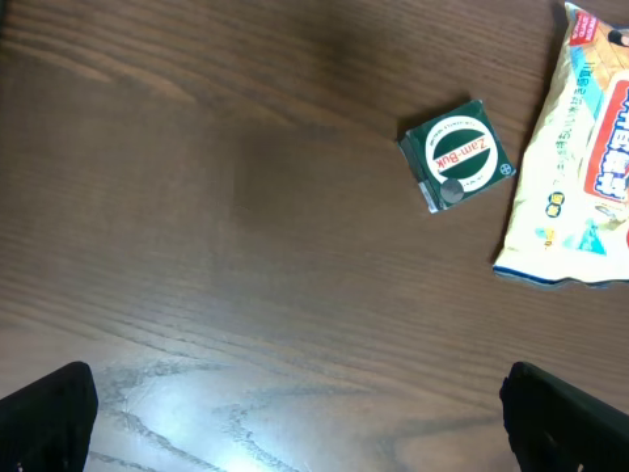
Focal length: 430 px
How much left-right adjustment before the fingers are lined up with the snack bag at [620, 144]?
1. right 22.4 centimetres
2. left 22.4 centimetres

1

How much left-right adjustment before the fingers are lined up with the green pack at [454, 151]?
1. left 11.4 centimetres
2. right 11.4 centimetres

2

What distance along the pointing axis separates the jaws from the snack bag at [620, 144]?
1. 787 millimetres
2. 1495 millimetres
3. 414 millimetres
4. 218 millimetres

4

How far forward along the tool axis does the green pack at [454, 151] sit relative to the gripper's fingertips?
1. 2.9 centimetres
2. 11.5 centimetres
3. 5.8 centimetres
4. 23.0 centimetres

4

